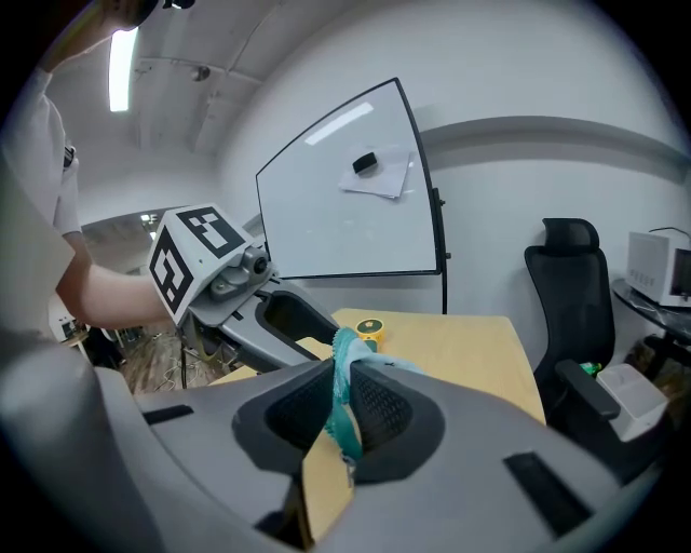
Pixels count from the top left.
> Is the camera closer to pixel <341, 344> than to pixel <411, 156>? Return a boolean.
True
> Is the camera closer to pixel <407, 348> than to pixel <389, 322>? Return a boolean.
True
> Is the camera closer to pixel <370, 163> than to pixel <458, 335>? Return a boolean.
False
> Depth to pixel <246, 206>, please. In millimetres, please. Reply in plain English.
Roughly 1573 mm from the viewpoint.
